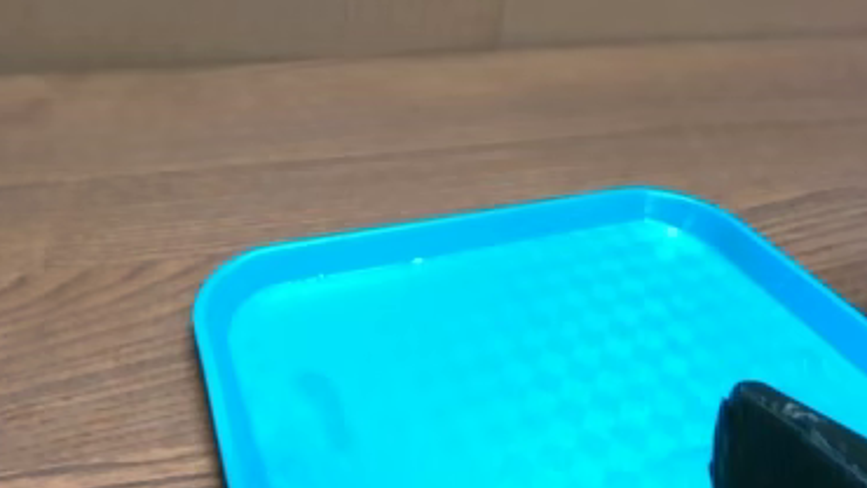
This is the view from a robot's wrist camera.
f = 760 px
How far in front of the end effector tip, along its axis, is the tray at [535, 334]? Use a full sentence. The remaining forward travel before the fingers are even with the tray at [535, 334] is 8.3 inches.
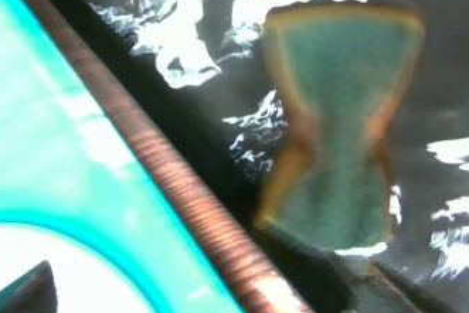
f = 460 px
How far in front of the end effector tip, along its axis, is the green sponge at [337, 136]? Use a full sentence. The remaining forward travel before the fingers are even with the green sponge at [337, 136] is 4.1 inches.
